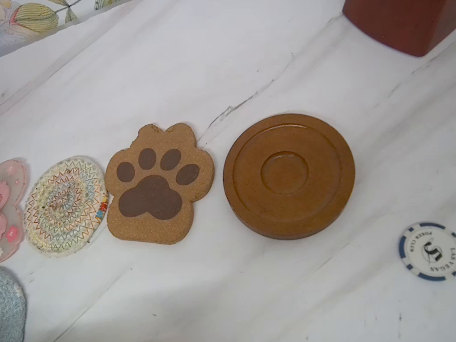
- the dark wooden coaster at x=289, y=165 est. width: 10.8 cm.
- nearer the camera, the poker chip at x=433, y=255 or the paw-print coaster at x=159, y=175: The poker chip.
